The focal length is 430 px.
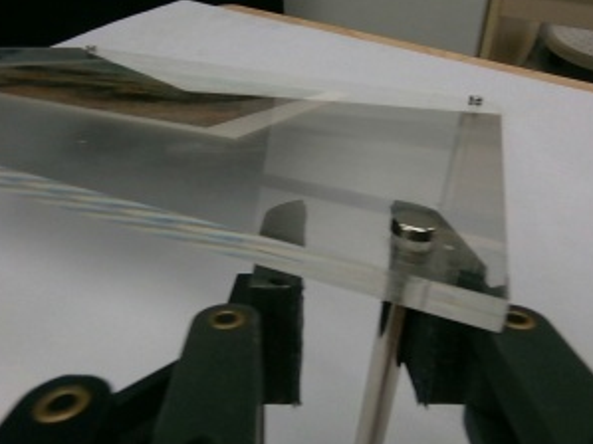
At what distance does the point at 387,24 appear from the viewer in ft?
4.19

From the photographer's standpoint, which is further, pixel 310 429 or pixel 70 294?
pixel 70 294

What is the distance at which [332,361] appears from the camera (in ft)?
0.49

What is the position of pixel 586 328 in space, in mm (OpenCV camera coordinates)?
(105, 38, 151)

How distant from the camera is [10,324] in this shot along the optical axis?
6.80 inches

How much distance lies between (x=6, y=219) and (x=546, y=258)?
10.03 inches

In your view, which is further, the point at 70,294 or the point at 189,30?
the point at 189,30

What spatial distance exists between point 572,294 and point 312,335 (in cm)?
10.2

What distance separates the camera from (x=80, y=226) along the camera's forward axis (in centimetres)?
21.3

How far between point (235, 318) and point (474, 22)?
134.2 centimetres

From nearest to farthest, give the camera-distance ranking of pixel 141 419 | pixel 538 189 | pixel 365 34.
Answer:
pixel 141 419 < pixel 538 189 < pixel 365 34

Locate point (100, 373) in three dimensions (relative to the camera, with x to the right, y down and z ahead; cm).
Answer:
(-6.9, 5.4, 15.4)

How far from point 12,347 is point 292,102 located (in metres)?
0.21

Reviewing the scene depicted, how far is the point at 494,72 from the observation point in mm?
302

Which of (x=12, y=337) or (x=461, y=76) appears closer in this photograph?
(x=12, y=337)

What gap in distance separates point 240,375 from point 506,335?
1.64 inches

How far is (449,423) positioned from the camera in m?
0.13

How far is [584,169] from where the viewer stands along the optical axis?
0.22 meters

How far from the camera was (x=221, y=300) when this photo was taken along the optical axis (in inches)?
6.85

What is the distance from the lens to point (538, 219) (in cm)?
19.2

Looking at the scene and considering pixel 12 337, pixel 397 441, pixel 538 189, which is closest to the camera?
pixel 397 441

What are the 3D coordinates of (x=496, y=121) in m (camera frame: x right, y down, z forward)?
(0.120, -0.060, 0.254)

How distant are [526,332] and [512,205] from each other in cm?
15.1
